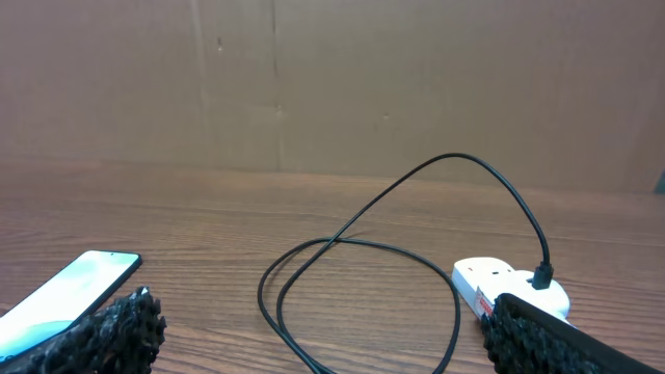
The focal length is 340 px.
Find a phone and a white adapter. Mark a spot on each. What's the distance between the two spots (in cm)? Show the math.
Phone: pixel (73, 294), depth ~ 34.1 cm
White adapter: pixel (490, 270), depth ~ 35.4 cm
Difference across the image ~ 43.3 cm
Depth difference = 35.4 - 34.1 = 1.3 cm
Straight-line distance = sqrt(difference across the image**2 + depth difference**2) = sqrt(43.3**2 + 1.3**2) = 43.3 cm
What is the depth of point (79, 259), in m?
0.393
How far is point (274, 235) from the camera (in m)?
0.456
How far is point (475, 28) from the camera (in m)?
0.516
